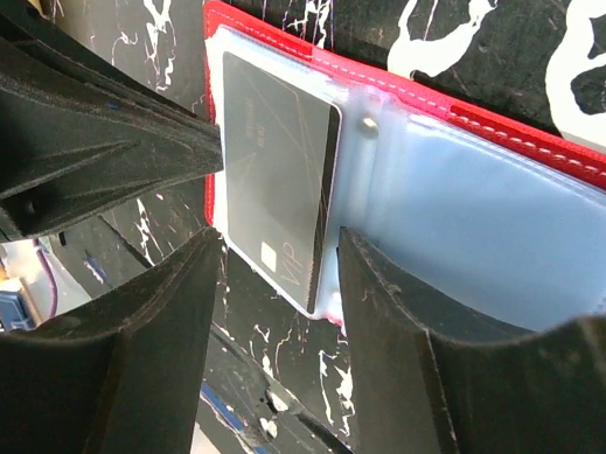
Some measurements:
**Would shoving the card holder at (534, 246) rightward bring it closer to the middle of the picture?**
no

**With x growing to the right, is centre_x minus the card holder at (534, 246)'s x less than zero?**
yes

